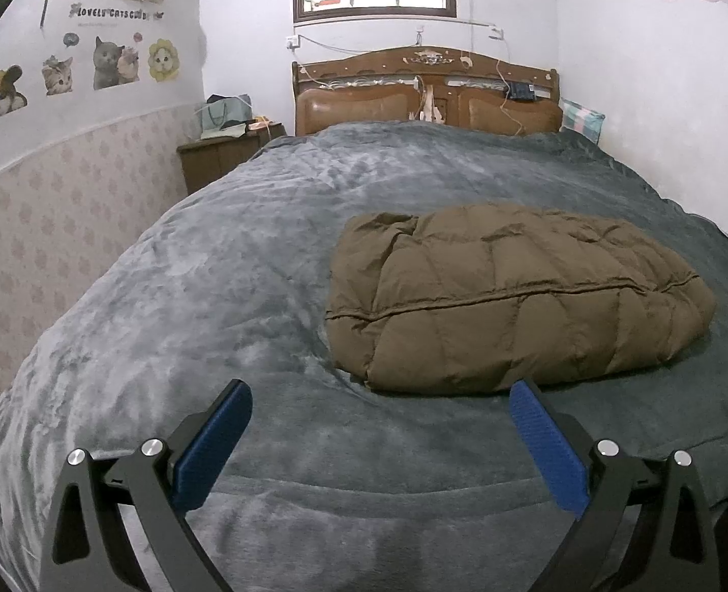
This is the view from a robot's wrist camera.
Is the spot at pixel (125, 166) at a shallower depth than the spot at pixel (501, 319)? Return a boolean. false
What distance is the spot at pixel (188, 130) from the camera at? 1.60 meters
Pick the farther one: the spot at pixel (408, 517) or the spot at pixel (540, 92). the spot at pixel (540, 92)
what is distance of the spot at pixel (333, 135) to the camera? 1.36 meters
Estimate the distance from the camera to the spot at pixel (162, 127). 1.38 meters
